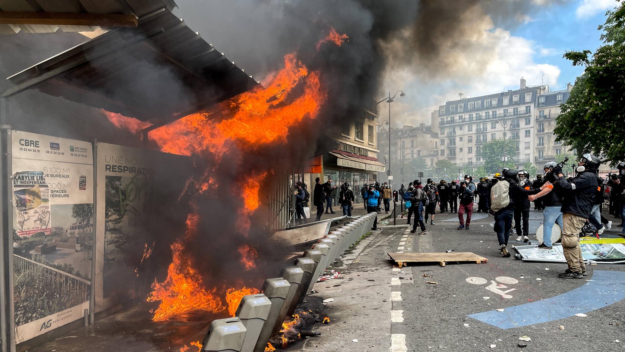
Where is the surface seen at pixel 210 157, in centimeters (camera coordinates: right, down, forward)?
(-189, -35, 754)

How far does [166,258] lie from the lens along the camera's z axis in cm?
584

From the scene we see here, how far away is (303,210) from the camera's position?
47.2 feet

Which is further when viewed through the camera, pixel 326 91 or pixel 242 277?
pixel 326 91

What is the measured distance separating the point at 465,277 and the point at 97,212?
202 inches

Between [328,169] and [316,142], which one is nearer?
[316,142]

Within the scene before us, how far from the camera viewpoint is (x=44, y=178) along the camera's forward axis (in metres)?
3.82

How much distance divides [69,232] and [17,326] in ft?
3.10

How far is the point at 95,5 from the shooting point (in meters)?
3.55

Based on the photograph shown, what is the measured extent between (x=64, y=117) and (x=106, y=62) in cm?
119

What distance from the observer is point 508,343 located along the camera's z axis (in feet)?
11.9

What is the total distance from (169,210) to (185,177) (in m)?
0.64

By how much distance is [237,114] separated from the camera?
7.53m

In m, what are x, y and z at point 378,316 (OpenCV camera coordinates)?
(0.74, 1.57, 4.52)

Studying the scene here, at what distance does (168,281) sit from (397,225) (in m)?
11.2

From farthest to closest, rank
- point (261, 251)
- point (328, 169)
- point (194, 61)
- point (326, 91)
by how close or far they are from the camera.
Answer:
point (328, 169) → point (326, 91) → point (261, 251) → point (194, 61)

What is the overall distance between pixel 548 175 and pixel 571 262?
2.68 meters

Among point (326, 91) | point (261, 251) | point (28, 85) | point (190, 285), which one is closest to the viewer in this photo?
point (28, 85)

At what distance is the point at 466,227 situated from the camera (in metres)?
12.6

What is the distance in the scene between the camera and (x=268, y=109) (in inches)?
308

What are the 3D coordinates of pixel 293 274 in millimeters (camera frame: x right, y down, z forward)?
(-181, 957, 3922)

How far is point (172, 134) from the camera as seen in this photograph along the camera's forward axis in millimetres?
7020

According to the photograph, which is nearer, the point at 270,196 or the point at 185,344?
the point at 185,344
